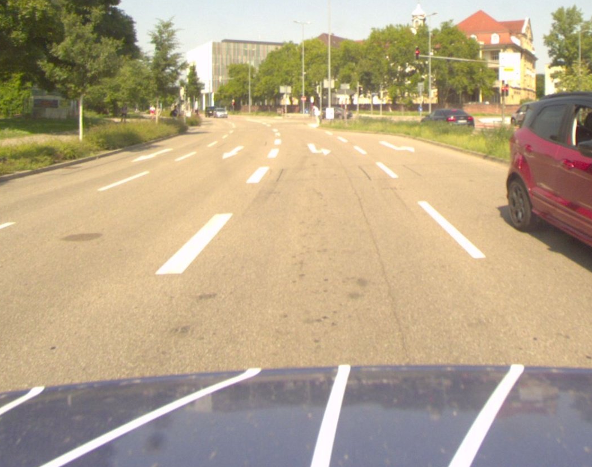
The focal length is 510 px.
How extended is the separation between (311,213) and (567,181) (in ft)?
14.3

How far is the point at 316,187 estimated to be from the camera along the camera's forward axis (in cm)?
1069

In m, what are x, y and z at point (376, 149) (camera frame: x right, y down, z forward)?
(2.97, -3.03, 18.38)

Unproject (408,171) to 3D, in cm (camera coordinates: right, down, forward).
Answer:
(276, -149, 1228)

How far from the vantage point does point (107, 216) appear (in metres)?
8.87

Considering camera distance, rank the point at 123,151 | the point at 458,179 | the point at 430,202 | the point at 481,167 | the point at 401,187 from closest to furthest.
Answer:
the point at 430,202, the point at 401,187, the point at 458,179, the point at 481,167, the point at 123,151

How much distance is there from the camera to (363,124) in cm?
3234

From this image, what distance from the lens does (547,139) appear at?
502cm

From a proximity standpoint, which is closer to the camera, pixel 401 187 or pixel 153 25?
pixel 401 187

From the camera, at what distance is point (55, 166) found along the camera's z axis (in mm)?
16161

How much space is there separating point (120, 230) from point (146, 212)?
1205mm

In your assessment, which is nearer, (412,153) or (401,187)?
(401,187)

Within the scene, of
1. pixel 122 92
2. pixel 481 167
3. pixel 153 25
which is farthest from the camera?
pixel 122 92

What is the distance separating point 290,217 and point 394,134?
1854 cm

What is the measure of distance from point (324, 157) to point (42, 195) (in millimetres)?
8488

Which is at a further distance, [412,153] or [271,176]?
[412,153]

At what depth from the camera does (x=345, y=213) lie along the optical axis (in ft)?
26.3

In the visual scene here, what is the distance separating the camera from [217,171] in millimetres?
14051

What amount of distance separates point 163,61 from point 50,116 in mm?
18394

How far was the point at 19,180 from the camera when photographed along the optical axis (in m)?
13.4

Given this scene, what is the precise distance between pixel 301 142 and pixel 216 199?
14.0m

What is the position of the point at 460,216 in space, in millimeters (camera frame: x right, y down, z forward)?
(2426, -248, 7409)

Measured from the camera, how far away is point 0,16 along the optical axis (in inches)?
905
